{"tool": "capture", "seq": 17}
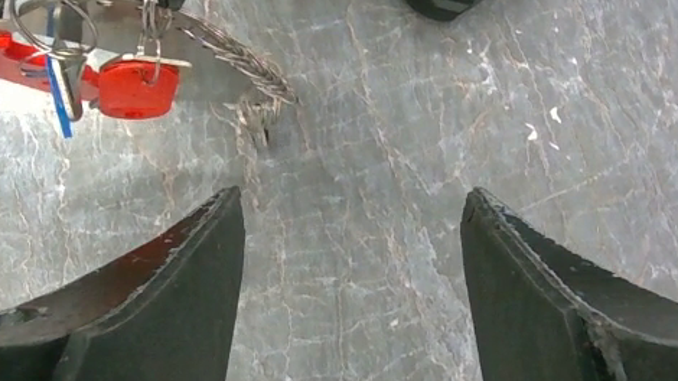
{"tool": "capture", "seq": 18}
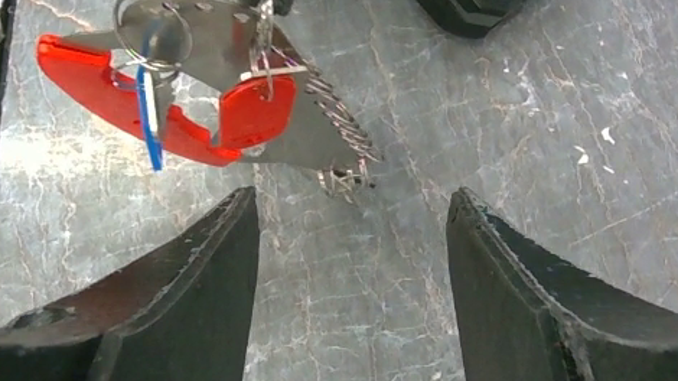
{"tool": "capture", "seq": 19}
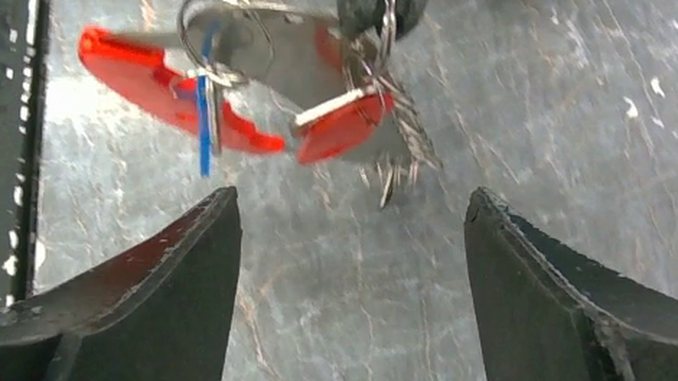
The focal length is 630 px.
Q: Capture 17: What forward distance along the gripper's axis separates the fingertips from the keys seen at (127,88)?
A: About 4.2 centimetres
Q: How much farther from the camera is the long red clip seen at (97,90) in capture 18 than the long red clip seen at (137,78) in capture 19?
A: 2.6 centimetres
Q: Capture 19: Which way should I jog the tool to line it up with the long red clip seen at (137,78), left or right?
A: Left
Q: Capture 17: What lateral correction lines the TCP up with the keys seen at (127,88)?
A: Left 6.6 centimetres
